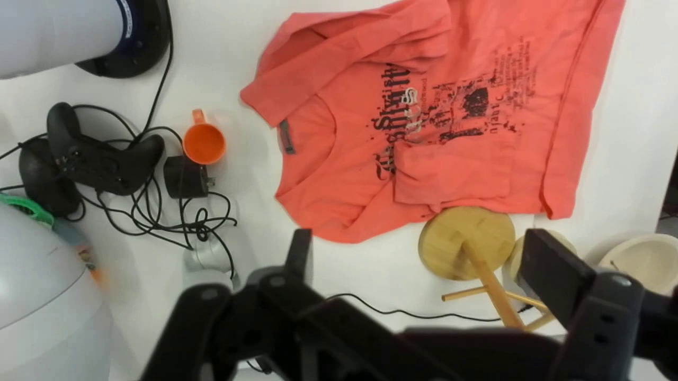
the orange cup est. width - 0.057 m
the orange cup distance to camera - 0.555 m
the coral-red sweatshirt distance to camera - 0.602 m
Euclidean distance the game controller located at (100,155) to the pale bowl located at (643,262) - 0.898 m
